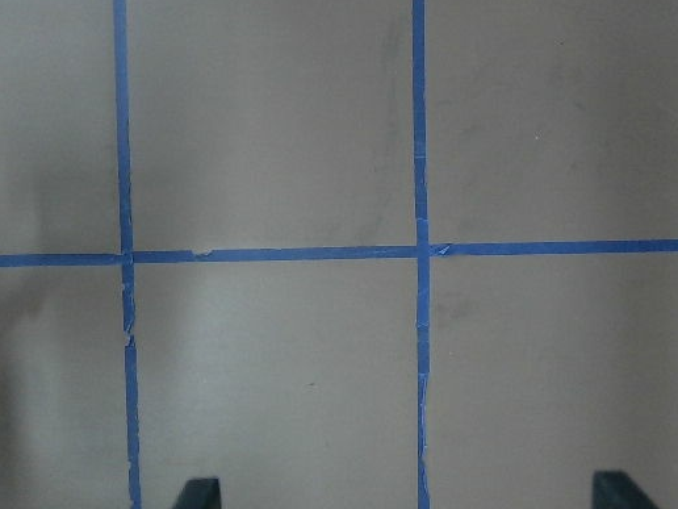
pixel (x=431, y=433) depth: 50 cm
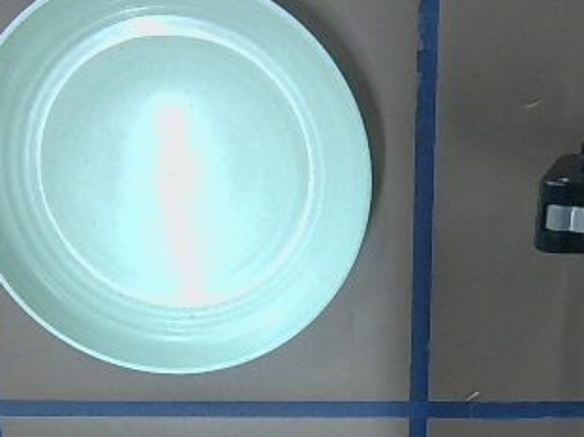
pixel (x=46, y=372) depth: 48 cm
